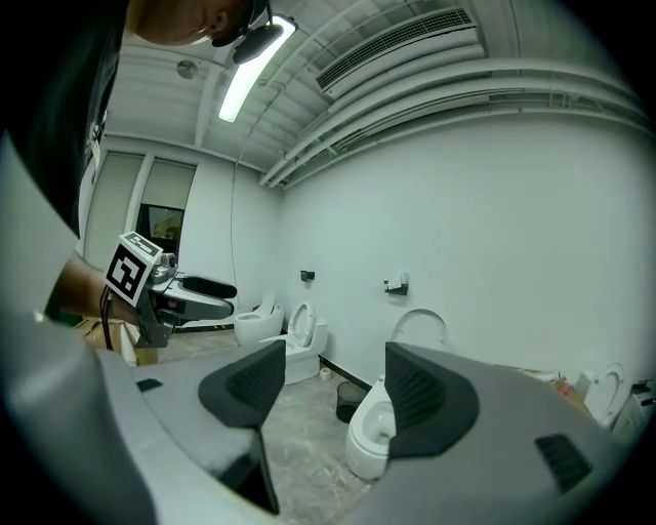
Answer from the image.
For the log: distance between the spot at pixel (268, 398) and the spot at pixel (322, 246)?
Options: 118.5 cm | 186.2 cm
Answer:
186.2 cm
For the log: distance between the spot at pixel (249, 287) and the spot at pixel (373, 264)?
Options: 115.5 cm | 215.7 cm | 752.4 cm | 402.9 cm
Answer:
215.7 cm
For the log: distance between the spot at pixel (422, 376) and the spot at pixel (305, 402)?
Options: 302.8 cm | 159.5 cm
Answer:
159.5 cm
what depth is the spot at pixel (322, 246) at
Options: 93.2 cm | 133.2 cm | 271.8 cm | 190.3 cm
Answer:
190.3 cm
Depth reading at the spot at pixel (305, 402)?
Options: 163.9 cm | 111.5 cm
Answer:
111.5 cm
